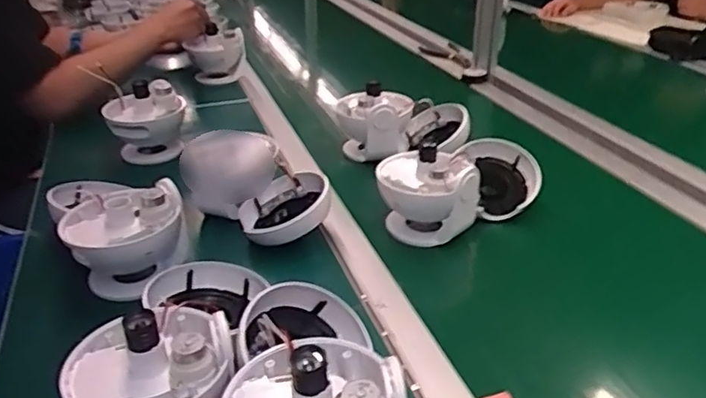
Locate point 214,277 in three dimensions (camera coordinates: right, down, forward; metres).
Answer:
(-0.139, 0.079, 0.608)

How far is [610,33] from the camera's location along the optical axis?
5.548ft

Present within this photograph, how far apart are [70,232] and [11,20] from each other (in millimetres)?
618

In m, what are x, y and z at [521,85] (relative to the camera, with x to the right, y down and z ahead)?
(0.344, -0.231, 1.227)

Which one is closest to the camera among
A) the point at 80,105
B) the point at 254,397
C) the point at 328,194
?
the point at 254,397

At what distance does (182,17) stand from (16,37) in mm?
280

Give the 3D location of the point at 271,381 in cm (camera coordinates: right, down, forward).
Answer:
(-5.8, 12.8, 42.4)

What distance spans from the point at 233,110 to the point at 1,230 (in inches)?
18.36

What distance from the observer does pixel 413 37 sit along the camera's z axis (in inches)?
59.60

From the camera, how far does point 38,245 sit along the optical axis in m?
0.723

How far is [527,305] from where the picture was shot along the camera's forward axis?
4.295 ft

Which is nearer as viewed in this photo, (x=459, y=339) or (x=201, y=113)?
(x=201, y=113)

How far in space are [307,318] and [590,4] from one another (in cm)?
159.7

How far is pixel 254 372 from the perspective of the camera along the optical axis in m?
0.431

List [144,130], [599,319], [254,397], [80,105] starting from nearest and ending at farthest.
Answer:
[254,397], [144,130], [80,105], [599,319]

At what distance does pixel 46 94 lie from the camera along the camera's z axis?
1.025 m

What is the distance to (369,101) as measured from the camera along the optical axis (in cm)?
89.2

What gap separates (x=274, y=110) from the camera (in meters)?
1.083

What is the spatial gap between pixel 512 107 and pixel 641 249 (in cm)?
36.6

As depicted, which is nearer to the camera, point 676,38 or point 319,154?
point 319,154

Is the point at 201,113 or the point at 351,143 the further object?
the point at 201,113

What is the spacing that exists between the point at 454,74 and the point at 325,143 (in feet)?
1.174

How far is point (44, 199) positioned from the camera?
0.698 meters
